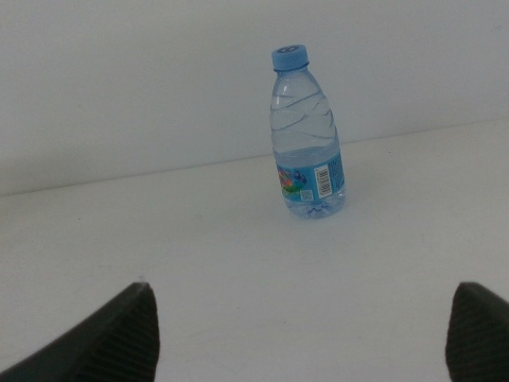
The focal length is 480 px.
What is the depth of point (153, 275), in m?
0.45
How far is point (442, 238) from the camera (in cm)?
41.8
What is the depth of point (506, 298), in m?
0.34
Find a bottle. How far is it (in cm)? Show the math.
Position in the image: (304, 137)
Edges: (289, 46), (317, 216)
Apparent span = √((317 - 289)² + (216 - 46)²) = 172 px
True span ≈ 16.7 cm
Depth = focal length × true span / apparent span = 480 × 16.7 / 172 = 46.6 cm
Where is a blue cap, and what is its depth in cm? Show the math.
Position in the image: (291, 57)
Edges: (273, 61), (306, 54)
Apparent span = √((306 - 273)² + (61 - 54)²) = 34 px
True span ≈ 3.0 cm
Depth = focal length × true span / apparent span = 480 × 3.0 / 34 = 42.4 cm
